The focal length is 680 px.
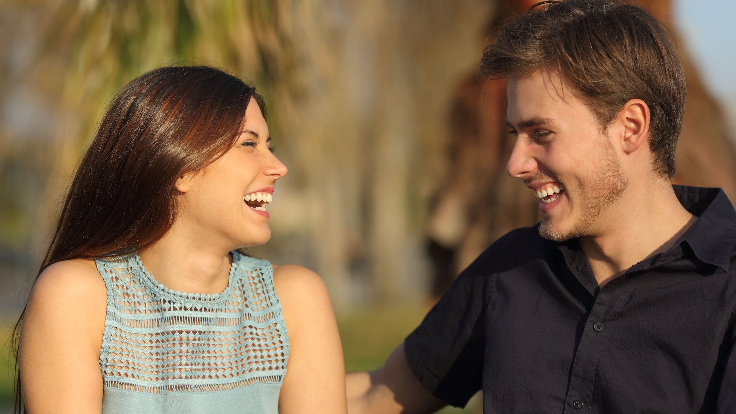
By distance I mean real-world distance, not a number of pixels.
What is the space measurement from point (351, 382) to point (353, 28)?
4412mm

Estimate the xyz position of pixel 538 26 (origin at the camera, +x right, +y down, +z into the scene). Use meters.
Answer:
(0.60, -0.63, 2.38)

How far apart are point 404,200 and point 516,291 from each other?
10.7 metres

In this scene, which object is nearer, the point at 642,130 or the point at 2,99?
the point at 642,130

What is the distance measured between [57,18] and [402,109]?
652 centimetres

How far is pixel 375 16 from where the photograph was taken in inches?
249

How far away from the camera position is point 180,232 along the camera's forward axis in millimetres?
2379

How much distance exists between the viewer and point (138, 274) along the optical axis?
2.36m

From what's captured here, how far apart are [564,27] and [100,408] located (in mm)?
2006

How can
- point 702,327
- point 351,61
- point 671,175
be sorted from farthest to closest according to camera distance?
point 351,61 > point 671,175 > point 702,327

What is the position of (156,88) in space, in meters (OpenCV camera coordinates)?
(-0.73, -0.41, 2.31)

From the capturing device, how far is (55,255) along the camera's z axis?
2.41 meters

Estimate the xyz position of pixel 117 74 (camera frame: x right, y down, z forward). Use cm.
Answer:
(-146, -77, 395)

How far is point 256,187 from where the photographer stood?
237cm

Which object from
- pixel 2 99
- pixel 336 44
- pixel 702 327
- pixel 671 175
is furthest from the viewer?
pixel 2 99

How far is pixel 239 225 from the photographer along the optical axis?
231 centimetres

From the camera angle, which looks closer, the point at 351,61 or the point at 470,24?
the point at 470,24

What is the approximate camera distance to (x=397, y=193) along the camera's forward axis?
12.6 meters

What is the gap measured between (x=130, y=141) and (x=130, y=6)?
1968 mm

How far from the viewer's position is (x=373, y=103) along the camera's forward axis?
10523 mm

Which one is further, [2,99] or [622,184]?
[2,99]

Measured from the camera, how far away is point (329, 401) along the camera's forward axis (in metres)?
2.40

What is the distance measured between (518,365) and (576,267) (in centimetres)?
39
